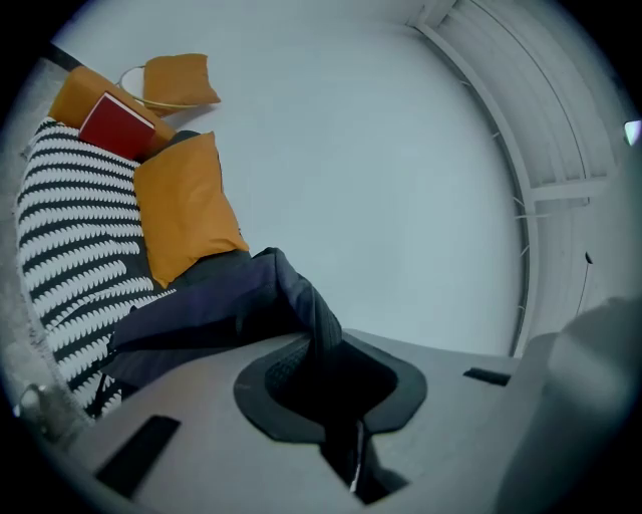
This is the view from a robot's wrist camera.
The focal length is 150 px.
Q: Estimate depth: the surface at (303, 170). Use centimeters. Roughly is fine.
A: 61
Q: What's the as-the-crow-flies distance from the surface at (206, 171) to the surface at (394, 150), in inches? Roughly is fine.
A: 33
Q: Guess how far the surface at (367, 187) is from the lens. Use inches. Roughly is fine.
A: 26
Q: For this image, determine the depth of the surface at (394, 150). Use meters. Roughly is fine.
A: 0.64
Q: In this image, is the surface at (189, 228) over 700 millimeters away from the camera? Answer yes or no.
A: no
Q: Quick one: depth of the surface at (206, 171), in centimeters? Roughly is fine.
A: 41
